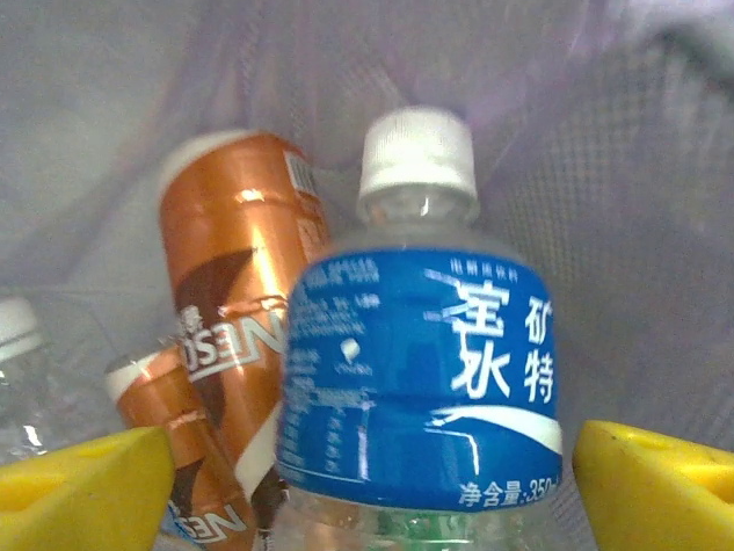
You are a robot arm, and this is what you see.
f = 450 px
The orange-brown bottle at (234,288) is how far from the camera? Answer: 12.8 centimetres
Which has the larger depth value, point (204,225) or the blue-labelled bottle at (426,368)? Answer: point (204,225)
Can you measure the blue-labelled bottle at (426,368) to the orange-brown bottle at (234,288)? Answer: 7.1 centimetres
